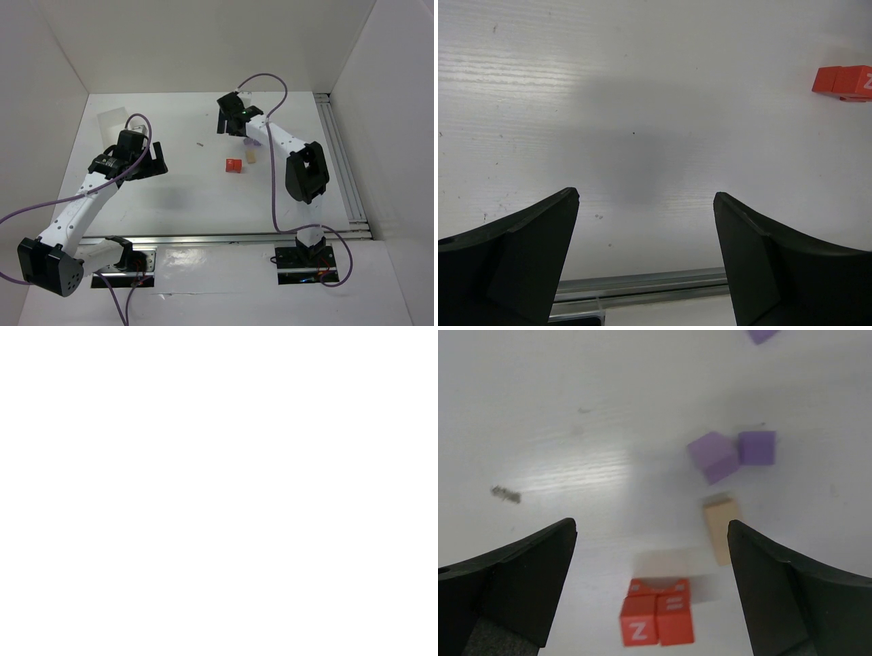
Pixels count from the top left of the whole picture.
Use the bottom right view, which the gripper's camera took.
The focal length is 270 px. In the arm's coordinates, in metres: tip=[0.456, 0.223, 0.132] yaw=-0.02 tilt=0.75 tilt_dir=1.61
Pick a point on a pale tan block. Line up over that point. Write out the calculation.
Pale tan block: at (721, 527)
Where the gripper would land: (662, 497)
Error right in the image ≈ 0.056 m
Error up in the image ≈ -0.027 m
Image right, in the arm's axes = (cos(yaw), sin(yaw)) = (cos(-0.02), sin(-0.02)) = (1.000, -0.020)
Image up, in the arm's axes = (-sin(yaw), cos(yaw)) = (0.020, 1.000)
Move = error right * image right + error up * image up = 0.056 * (1.000, -0.020) + (-0.027) * (0.020, 1.000) = (0.055, -0.028) m
New position = tip + move = (0.456, 0.223) + (0.055, -0.028) = (0.511, 0.195) m
Length of the move = sqrt(0.055^2 + (-0.028)^2) = 0.062 m
Already lined up (within 0.02 m)? 0.062 >= 0.02, so no
